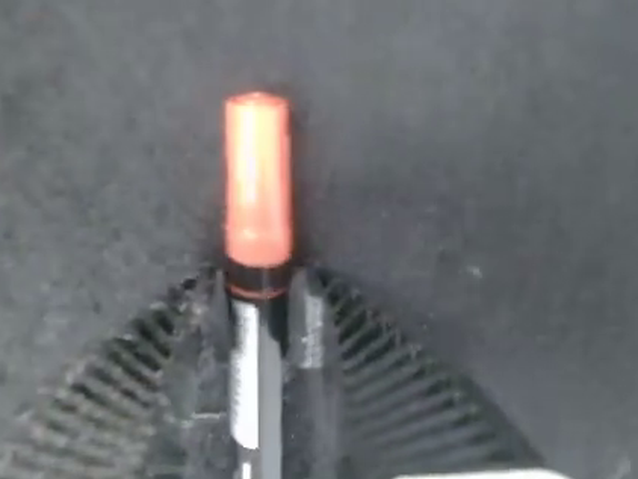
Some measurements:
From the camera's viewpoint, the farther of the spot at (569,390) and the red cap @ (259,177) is the spot at (569,390).
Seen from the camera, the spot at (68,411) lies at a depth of 8.9 cm.
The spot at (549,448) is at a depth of 14.0 cm.
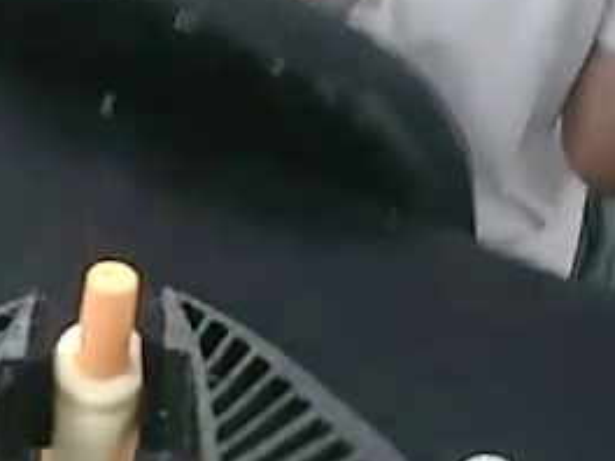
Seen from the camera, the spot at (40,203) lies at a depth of 52.1 cm.
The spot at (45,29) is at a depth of 57.3 cm.
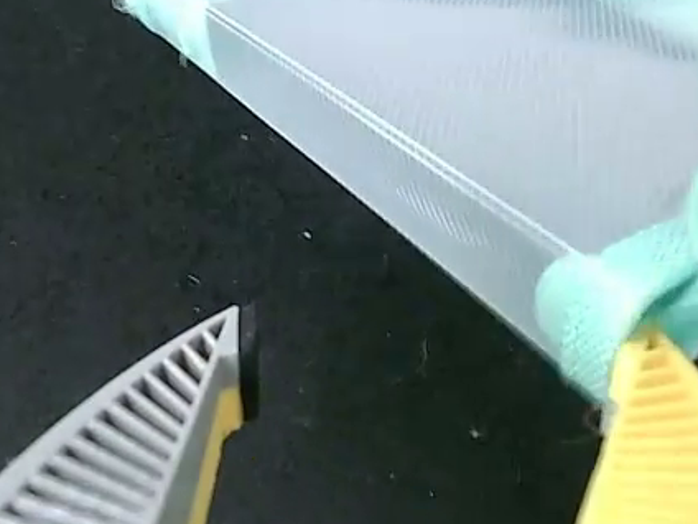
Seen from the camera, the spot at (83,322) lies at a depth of 24.0 cm.
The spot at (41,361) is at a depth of 23.6 cm.
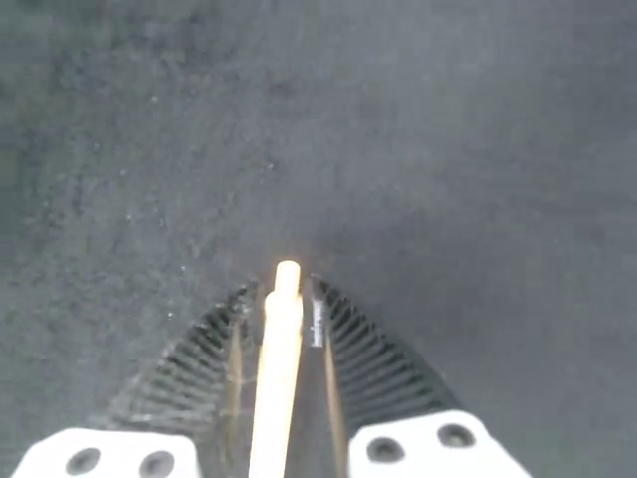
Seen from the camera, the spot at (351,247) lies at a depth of 14.0 cm.
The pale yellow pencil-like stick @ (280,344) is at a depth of 12.5 cm.
